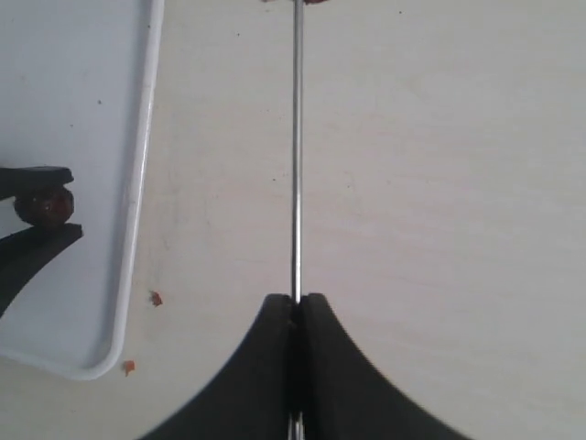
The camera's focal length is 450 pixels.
Query: How far back from the lens is point 331,165? A rough figure will do.
Result: About 24 cm
Query: How far back from the lens is point 205,338? A rough figure will do.
Result: About 27 cm
Query: How far back from the lens is point 469,340? A rough figure will do.
Result: About 23 cm
Query: How far back from the lens is point 416,313? A rough figure will do.
Result: About 23 cm
Query: How far back from the lens is point 146,288? A rough figure will do.
Result: About 28 cm
Query: How far back from the lens is point 487,73? A rough figure will do.
Result: About 22 cm
Query: How far away does point 504,232 sit from the point where this was shot? A rough figure will do.
Result: About 22 cm
